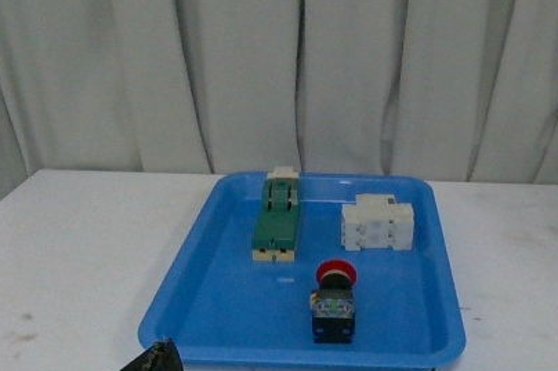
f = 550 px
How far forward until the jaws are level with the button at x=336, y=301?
12.1 in

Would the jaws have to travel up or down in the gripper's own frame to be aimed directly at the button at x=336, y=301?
down

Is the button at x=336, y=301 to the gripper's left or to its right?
left

